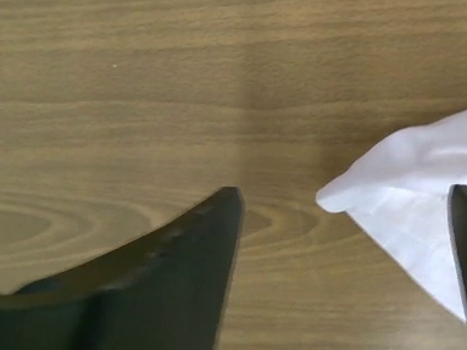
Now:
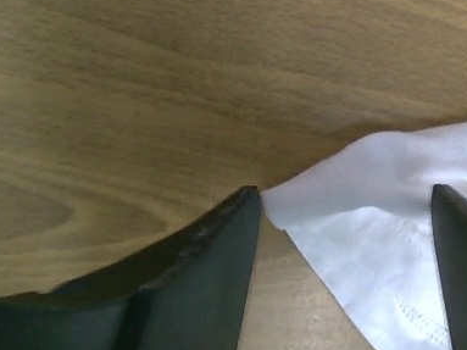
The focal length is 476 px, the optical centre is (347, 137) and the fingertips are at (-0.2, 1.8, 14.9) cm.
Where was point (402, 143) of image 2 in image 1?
[420, 135]
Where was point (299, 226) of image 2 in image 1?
[354, 209]
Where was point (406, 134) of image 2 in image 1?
[422, 128]
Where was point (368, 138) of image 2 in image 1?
[390, 137]
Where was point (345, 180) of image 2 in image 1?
[379, 172]
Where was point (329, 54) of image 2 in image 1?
[355, 82]
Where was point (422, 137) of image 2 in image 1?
[436, 127]
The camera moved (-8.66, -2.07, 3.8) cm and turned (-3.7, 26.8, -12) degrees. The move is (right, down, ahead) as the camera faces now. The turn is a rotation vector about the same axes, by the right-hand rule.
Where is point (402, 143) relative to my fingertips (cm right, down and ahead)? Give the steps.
Match in image 1: (420, 135)
Lens distortion: small
With the camera's turn undone = (420, 135) rotated by (3.7, -26.8, 12) degrees = (195, 95)
Disparity in x = 195 − 402 = -207 px
Pixels from centre = 195 − 347 = -152 px
Depth = (focal length × move right − pixels from centre × move ahead) ÷ disparity = (476 × (-8.66) − (-152) × 3.8) ÷ (-207) = (-4122.16 − (-577.6)) ÷ (-207) = -3544.56 ÷ (-207) = 17.1 cm
Right of the camera = (x − centre x) × depth ÷ focal length = (402 − 347) × 17.1 ÷ 476 = 2.0 cm
Down from the camera = (y − centre y) × depth ÷ focal length = (143 − 137) × 17.1 ÷ 476 = 0.2 cm
Offset = (right, down, depth) − fingertips = (2.0, 0.2, 17.1) − (-0.2, 1.8, 14.9) = (2.2, -1.6, 2.2) cm
Is that point where the fingertips would close? no
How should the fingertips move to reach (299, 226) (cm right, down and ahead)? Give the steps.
Match in image 1: (354, 209)
Lens distortion: small
With the camera's turn undone = (354, 209) rotated by (3.7, -26.8, 12) degrees = (103, 159)
Disparity in x = 103 − 299 = -196 px
Pixels from centre = 103 − 347 = -244 px
Depth = (focal length × move right − pixels from centre × move ahead) ÷ disparity = (476 × (-8.66) − (-244) × 3.8) ÷ (-196) = (-4122.16 − (-927.2)) ÷ (-196) = -3194.96 ÷ (-196) = 16.3 cm
Right of the camera = (x − centre x) × depth ÷ focal length = (299 − 347) × 16.3 ÷ 476 = -1.6 cm
Down from the camera = (y − centre y) × depth ÷ focal length = (226 − 137) × 16.3 ÷ 476 = 3.0 cm
Offset = (right, down, depth) − fingertips = (-1.6, 3.0, 16.3) − (-0.2, 1.8, 14.9) = (-1.4, 1.2, 1.4) cm
Is that point where the fingertips would close? no
